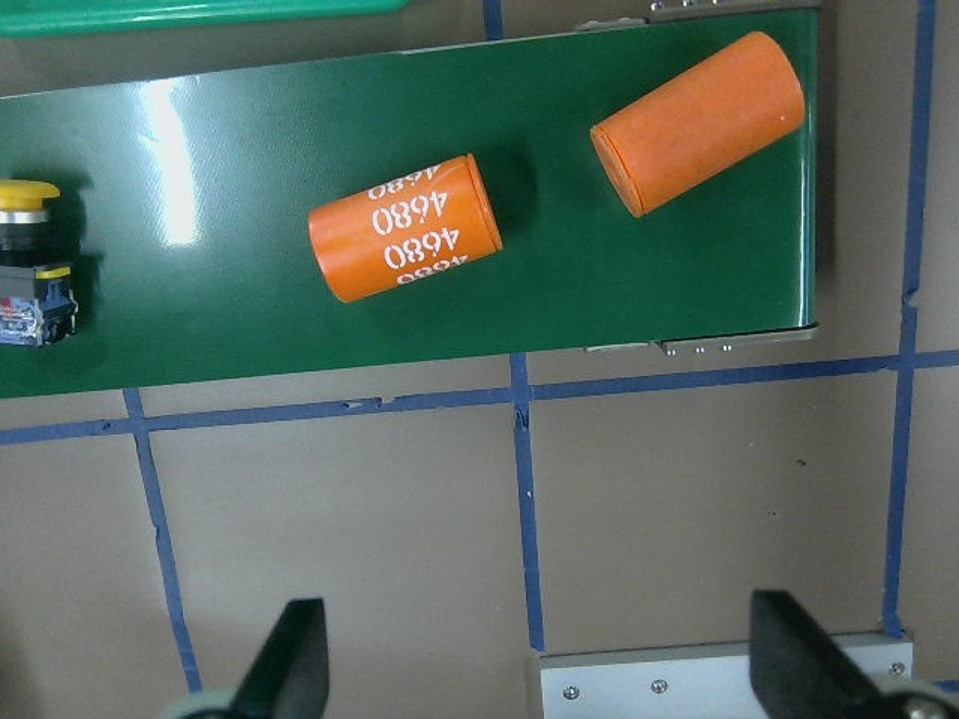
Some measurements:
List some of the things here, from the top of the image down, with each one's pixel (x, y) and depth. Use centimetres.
orange cylinder: [746, 96], 30.4 cm
green metal panel: [186, 201], 34.6 cm
orange cylinder: [412, 226], 30.3 cm
small motor with yellow cap: [38, 307], 33.3 cm

